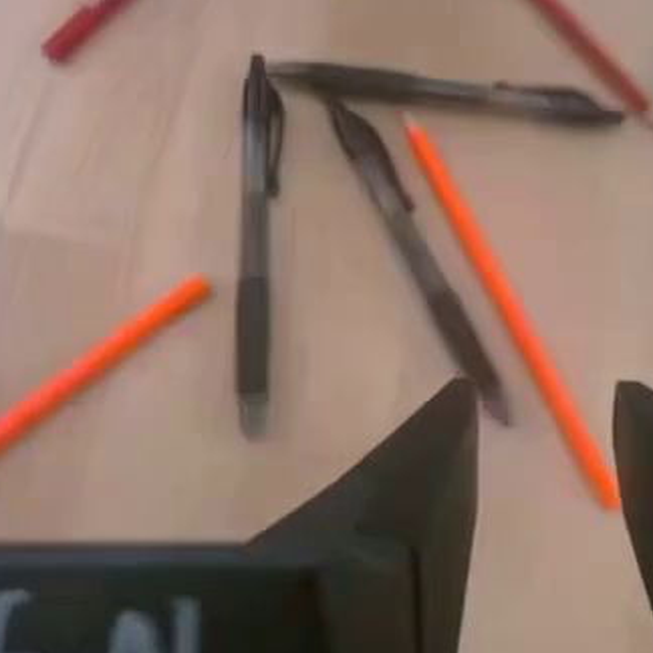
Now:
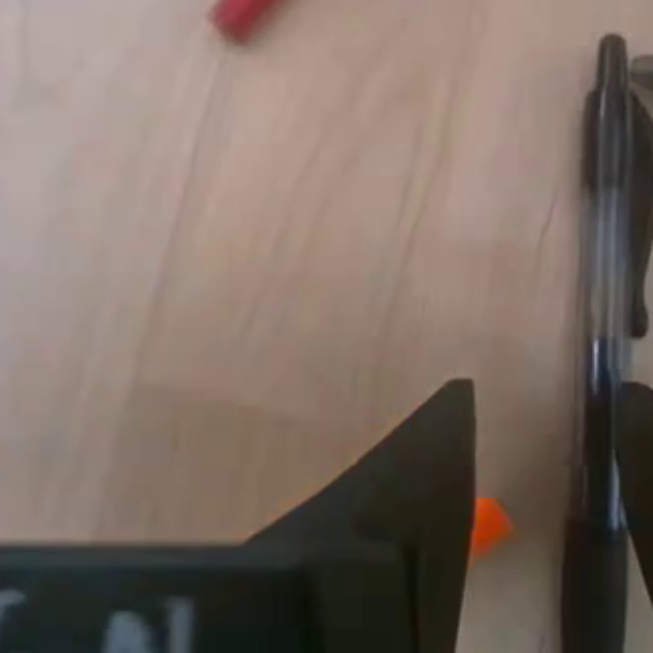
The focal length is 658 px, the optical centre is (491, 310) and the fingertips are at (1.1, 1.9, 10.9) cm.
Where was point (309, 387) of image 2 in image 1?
[97, 232]
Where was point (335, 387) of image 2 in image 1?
[112, 235]
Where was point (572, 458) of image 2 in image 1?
[240, 253]
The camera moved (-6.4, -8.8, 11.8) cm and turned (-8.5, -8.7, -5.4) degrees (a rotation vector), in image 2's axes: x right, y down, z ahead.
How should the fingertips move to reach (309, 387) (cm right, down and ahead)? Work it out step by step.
Same point in image 1: (97, 232)
Lens distortion: small
With the camera's turn undone = (97, 232) rotated by (8.5, 8.7, 5.4) degrees = (225, 109)
Parallax in y = 109 - 387 = -278 px
Pixels from centre = 109 - 310 = -201 px
Depth = (focal length * move down - pixels from centre * move ahead) / parallax = (658 * (-8.8) - (-201) * 11.8) / (-278) = (-5790.4 - (-2371.8)) / (-278) = -3418.6 / (-278) = 12.3 cm
Right of the camera = (x - centre x) * depth / focal length = (309 - 491) * 12.3 / 658 = -3.4 cm
Down from the camera = (y - centre y) * depth / focal length = (387 - 310) * 12.3 / 658 = 1.4 cm
From the fingertips = (right, down, depth) - fingertips = (-3.4, 1.4, 12.3) - (1.1, 1.9, 10.9) = (-4.5, -0.5, 1.4) cm
Between the fingers? maybe
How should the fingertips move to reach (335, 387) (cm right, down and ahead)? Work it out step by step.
Same point in image 1: (112, 235)
Lens distortion: small
With the camera's turn undone = (112, 235) rotated by (8.5, 8.7, 5.4) degrees = (239, 113)
Parallax in y = 113 - 387 = -274 px
Pixels from centre = 113 - 310 = -197 px
Depth = (focal length * move down - pixels from centre * move ahead) / parallax = (658 * (-8.8) - (-197) * 11.8) / (-274) = (-5790.4 - (-2324.6)) / (-274) = -3465.8 / (-274) = 12.6 cm
Right of the camera = (x - centre x) * depth / focal length = (335 - 491) * 12.6 / 658 = -3.0 cm
Down from the camera = (y - centre y) * depth / focal length = (387 - 310) * 12.6 / 658 = 1.5 cm
From the fingertips = (right, down, depth) - fingertips = (-3.0, 1.5, 12.6) - (1.1, 1.9, 10.9) = (-4.1, -0.4, 1.7) cm
Between the fingers? no
